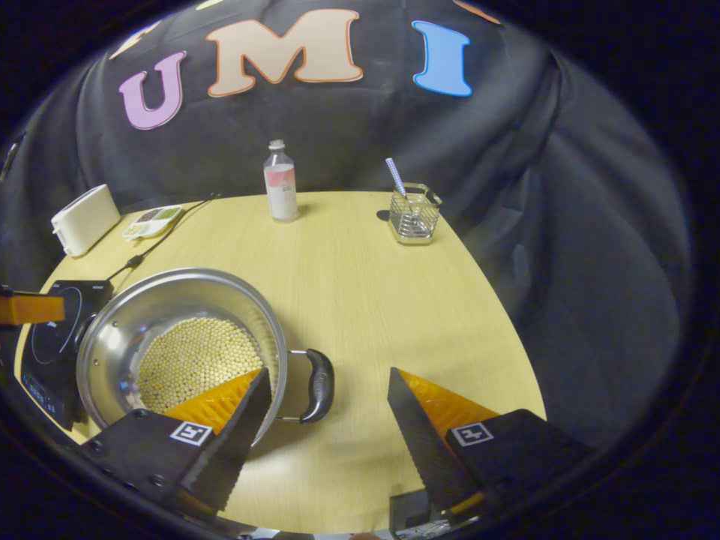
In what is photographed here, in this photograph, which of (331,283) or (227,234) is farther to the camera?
(227,234)

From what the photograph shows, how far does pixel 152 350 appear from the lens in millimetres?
215

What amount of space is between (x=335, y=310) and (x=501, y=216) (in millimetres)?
745

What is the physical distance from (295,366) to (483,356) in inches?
9.39

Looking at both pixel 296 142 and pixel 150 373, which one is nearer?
pixel 150 373

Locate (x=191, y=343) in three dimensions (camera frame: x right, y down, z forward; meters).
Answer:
(-0.211, 0.106, 0.239)

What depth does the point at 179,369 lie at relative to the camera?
8.10 inches

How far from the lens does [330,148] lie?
588 mm

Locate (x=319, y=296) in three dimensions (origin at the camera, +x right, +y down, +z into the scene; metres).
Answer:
(-0.058, 0.043, 0.340)

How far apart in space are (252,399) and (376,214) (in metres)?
0.525

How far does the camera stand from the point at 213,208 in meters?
0.561

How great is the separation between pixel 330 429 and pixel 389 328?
0.525ft

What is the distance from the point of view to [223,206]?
1.867ft

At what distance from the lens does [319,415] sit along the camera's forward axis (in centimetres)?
14.5

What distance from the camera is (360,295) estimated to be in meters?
0.350

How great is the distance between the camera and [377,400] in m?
0.222

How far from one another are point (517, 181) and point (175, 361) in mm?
1012

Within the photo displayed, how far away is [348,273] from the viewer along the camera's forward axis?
1.266ft

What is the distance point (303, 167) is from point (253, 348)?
57.3 cm

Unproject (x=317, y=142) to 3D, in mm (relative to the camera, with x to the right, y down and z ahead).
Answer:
(-106, -400, 572)

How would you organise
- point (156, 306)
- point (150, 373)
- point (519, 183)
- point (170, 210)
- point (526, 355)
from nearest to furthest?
1. point (150, 373)
2. point (156, 306)
3. point (526, 355)
4. point (170, 210)
5. point (519, 183)

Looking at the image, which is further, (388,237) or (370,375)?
(388,237)

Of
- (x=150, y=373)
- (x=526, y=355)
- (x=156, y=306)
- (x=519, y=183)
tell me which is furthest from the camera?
(x=519, y=183)
